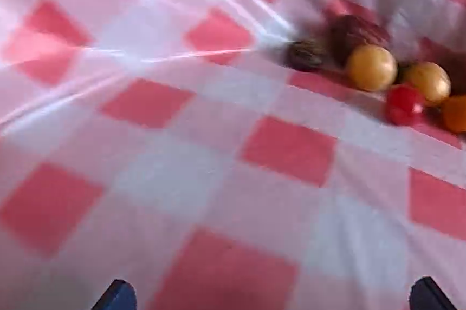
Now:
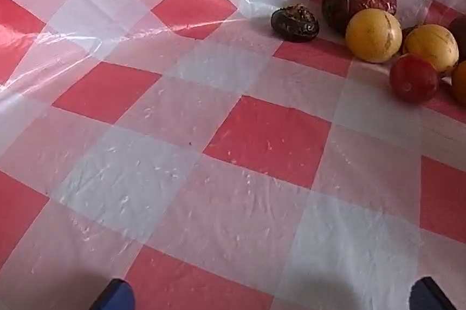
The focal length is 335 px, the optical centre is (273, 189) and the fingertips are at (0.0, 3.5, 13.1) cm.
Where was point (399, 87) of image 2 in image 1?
[393, 112]
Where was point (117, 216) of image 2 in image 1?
[166, 206]
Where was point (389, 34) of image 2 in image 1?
[385, 67]
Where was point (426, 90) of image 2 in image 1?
[416, 115]
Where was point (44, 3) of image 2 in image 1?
[93, 20]
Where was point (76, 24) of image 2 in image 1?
[119, 42]
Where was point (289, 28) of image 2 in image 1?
[299, 59]
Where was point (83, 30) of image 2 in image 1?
[125, 48]
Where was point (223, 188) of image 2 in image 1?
[252, 187]
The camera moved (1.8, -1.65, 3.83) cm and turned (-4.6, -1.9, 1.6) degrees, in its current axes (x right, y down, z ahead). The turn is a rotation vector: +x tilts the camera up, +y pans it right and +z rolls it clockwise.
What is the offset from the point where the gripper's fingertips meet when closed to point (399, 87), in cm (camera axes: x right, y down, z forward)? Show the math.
Same point in image 1: (393, 112)
Lens distortion: too large to triangulate
Depth ~ 20.6 cm
Right of the camera ~ 8.4 cm
Down from the camera ~ -6.9 cm
From the fingertips = (right, down, depth) - fingertips = (8.4, -6.9, 20.6) - (0.0, 3.5, 13.1) = (8.4, -10.4, 7.5) cm
Between the fingers? no
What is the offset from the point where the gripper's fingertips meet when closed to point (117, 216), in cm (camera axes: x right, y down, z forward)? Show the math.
Same point in image 1: (166, 206)
Lens distortion: too large to triangulate
Depth ~ 13.4 cm
Right of the camera ~ -6.8 cm
Down from the camera ~ 1.1 cm
From the fingertips = (right, down, depth) - fingertips = (-6.8, 1.1, 13.4) - (0.0, 3.5, 13.1) = (-6.8, -2.4, 0.3) cm
Between the fingers? no
